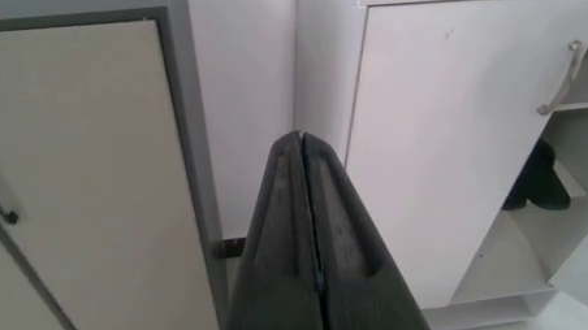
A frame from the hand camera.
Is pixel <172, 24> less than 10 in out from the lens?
no
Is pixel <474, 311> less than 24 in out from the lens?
no
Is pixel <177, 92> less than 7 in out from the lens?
no
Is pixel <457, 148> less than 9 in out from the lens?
no
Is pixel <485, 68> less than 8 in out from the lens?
no
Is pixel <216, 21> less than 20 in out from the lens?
no
